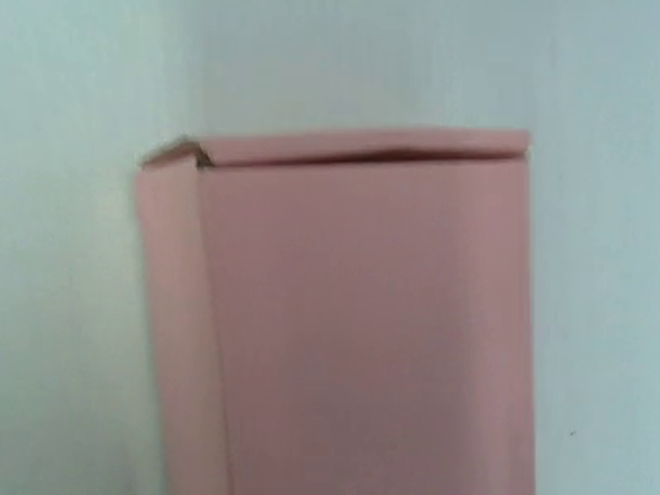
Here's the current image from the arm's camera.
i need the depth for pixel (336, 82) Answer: 7.8 inches
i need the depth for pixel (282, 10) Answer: 7.4 inches
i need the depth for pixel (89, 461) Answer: 6.2 inches
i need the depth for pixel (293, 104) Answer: 7.5 inches
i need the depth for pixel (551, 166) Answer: 10.1 inches
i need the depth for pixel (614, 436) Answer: 11.2 inches
